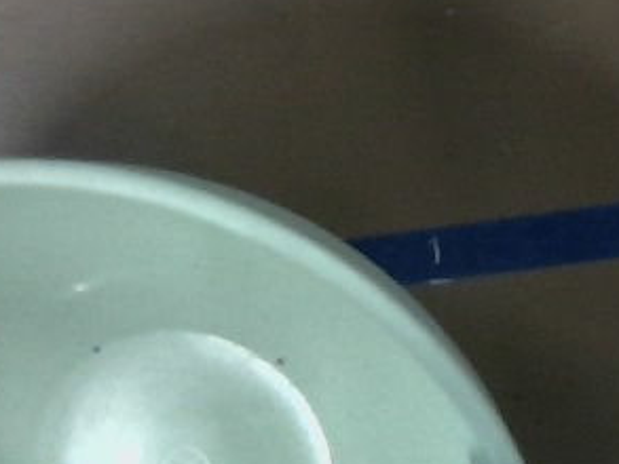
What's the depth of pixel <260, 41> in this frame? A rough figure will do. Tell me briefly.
160 millimetres.
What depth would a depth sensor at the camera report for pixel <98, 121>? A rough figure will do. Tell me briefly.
It's roughly 168 millimetres from the lens.
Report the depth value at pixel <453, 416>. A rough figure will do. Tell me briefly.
160 millimetres from the camera.
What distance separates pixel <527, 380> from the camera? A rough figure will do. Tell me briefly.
Maybe 173 millimetres.
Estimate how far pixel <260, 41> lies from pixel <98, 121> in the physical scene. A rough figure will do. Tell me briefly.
Somewhere around 31 millimetres.
